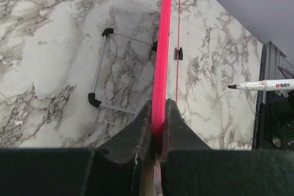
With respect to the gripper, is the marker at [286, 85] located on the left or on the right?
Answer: right
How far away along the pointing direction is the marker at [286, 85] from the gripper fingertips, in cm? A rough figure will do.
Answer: 5 cm
